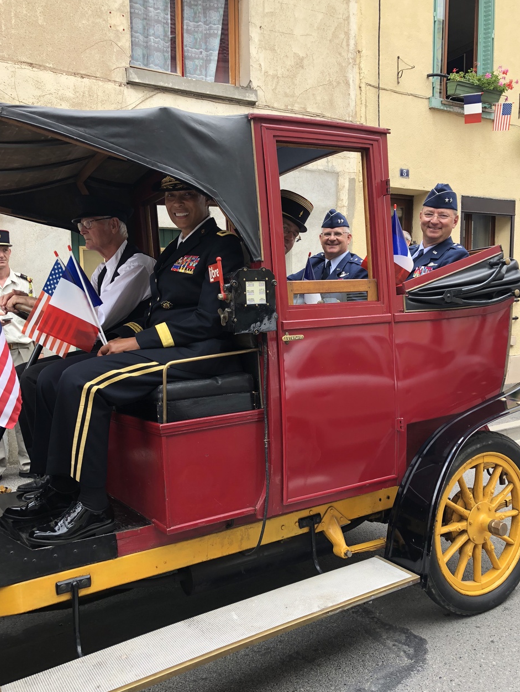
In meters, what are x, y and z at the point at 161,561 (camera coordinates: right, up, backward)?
(-0.40, -0.87, -2.46)

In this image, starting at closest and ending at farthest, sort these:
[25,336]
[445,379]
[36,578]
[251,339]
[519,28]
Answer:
[36,578] → [251,339] → [445,379] → [25,336] → [519,28]

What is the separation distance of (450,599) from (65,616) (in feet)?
6.62

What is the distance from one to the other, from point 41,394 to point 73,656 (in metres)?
1.26

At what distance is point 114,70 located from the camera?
20.9ft

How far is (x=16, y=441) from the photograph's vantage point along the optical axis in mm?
5851

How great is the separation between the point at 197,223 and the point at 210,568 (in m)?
1.60

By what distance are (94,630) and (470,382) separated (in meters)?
2.36

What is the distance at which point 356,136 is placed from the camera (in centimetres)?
282

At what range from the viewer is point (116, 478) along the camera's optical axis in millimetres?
2812

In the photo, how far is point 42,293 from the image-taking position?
9.43ft

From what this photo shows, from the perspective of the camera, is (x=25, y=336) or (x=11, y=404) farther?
(x=25, y=336)

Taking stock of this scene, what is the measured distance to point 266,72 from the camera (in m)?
7.37

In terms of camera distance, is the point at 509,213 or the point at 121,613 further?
the point at 509,213

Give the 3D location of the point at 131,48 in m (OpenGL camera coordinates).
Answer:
(-1.38, 3.19, -6.56)

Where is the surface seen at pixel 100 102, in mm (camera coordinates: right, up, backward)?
(-1640, 2515, -6319)

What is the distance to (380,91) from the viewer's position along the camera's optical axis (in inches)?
326

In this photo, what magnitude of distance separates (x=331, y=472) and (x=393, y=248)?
113 centimetres

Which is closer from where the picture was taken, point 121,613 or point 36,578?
point 36,578

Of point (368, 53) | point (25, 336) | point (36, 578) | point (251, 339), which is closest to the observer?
point (36, 578)

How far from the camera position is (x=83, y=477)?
2440 mm

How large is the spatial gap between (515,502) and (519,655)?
81 cm

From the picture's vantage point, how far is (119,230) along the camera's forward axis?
3.41 meters
